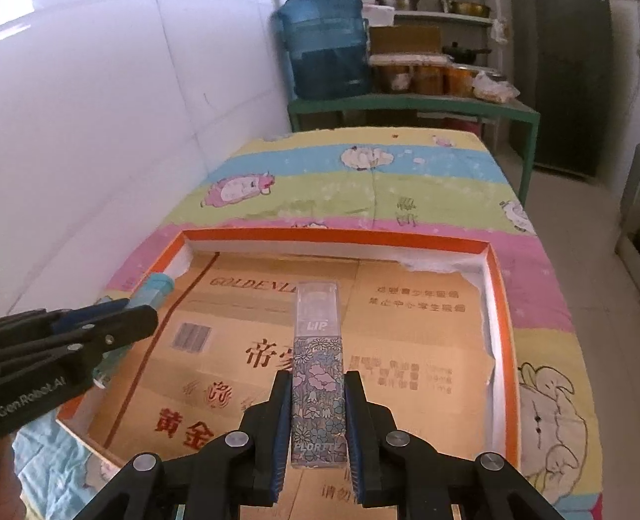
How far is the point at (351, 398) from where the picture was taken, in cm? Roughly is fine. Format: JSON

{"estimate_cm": 9}

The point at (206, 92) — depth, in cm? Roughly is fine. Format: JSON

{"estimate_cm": 51}

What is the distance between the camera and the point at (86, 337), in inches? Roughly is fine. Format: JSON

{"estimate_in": 4}

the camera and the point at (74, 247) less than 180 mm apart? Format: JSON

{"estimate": false}

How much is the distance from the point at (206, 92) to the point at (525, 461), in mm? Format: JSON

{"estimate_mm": 692}

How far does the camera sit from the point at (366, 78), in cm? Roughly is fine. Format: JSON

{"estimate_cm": 87}

